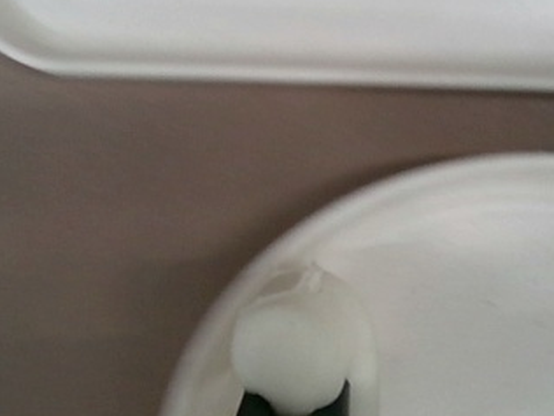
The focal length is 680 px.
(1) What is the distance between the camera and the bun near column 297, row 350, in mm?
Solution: Around 142 mm.
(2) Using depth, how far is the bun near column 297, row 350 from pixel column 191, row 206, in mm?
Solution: Around 67 mm.
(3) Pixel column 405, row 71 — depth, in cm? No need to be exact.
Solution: Around 18 cm.
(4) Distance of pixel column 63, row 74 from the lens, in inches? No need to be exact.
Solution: Around 7 in.
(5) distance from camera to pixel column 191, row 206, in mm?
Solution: Around 195 mm.
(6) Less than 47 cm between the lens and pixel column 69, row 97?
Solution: Yes.
